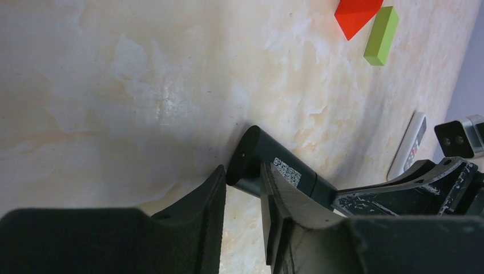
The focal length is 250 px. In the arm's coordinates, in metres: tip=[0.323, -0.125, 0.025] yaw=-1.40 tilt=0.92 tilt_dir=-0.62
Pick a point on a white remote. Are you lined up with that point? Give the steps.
White remote: pixel (417, 127)
Where the gripper would land, going straight down: (246, 169)
Gap right in the image ≈ 0.388 m
Gap up in the image ≈ -0.034 m (measured in the arm's xy plane; from this camera angle, the point appears above the landing spot)
Image right, in the arm's axes = (cos(yaw), sin(yaw)) = (cos(-1.40), sin(-1.40)) = (0.170, -0.985)
Image up, in the arm's axes = (-sin(yaw), cos(yaw)) = (0.985, 0.170)
Move = gap right * image right + gap up * image up = 0.388 * (0.170, -0.985) + (-0.034) * (0.985, 0.170) = (0.032, -0.388) m
Target = tip + move = (0.323, -0.125) + (0.032, -0.388) = (0.355, -0.513) m
Length of the move = sqrt(0.032^2 + (-0.388)^2) = 0.389 m
Lined up (within 0.02 m)? 0.389 >= 0.02, so no
